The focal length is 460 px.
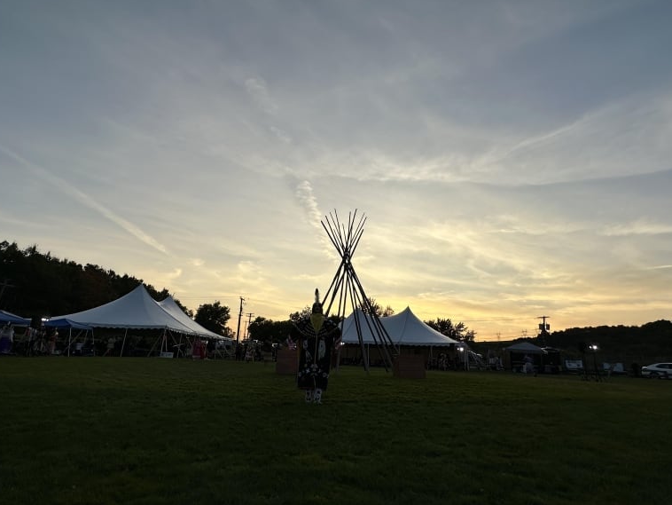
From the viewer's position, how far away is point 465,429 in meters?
6.91

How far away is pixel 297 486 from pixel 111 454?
2222 mm

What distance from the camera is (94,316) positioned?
26.7 metres

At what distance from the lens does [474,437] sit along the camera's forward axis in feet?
20.8

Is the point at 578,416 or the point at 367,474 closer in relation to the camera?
the point at 367,474

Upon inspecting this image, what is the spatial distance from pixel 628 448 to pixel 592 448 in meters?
0.51

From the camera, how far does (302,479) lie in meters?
4.28

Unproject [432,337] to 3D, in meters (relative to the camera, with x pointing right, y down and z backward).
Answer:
(6.38, 5.67, -30.26)

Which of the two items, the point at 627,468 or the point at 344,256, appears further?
the point at 344,256

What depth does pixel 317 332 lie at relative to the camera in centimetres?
1007

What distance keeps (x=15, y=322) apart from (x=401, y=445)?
2276 cm

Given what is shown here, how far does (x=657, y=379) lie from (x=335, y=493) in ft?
106

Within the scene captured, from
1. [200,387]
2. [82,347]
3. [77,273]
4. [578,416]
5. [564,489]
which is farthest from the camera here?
[77,273]

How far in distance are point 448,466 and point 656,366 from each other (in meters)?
34.6

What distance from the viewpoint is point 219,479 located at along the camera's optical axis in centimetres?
419

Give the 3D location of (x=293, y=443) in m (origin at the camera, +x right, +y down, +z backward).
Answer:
(-0.52, 2.37, -5.64)

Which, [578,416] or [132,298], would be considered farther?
[132,298]

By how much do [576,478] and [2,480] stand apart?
213 inches

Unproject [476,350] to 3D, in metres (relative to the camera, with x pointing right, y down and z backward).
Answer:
(20.92, 14.58, -67.99)

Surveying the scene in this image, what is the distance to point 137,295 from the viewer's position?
29366mm

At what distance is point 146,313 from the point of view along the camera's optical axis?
2807 centimetres

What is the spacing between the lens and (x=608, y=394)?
45.2ft

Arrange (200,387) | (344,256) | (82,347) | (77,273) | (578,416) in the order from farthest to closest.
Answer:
(77,273)
(82,347)
(344,256)
(200,387)
(578,416)
